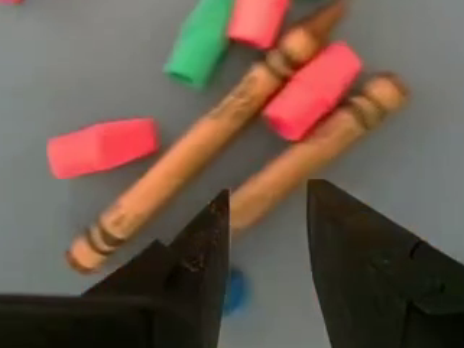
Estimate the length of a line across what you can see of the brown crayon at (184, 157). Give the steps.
Physical size ≈ 9.5 cm
Edges: (73, 267), (344, 2)
Size in the image = √((344 - 73)² + (267 - 2)²) = 379 px
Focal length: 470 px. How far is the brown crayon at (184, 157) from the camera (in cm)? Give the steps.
Depth = focal length × physical size / size in the image = 470 × 9.5 / 379 = 11.8 cm
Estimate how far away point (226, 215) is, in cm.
9.0
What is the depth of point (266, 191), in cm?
11.2
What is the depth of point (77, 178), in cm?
12.6
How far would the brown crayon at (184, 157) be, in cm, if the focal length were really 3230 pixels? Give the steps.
Depth = focal length × physical size / size in the image = 3230 × 9.5 / 379 = 81.0 cm
